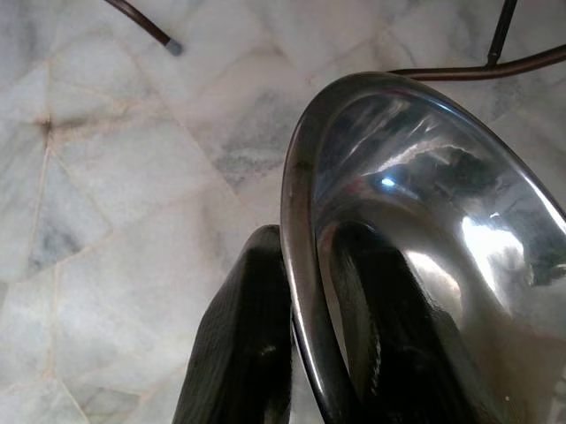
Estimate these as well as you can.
[request] In terms of distance from the camera, does the point at column 312, row 163 exceed the point at column 72, row 203?
[reply] no
[request] quick check: the stainless steel bowl at column 424, row 230 or the point at column 153, row 270 closer to cam?
[reply] It looks like the stainless steel bowl at column 424, row 230 is nearer.
[request] How far is it from the point at column 432, row 301 over to the stainless steel bowl at column 424, row 230? A rough figure will do.
[reply] Roughly 11 cm in a straight line.
[request] Is the point at column 432, row 301 or is the point at column 138, row 287 the farther one from the camera?
[reply] Farther: the point at column 138, row 287
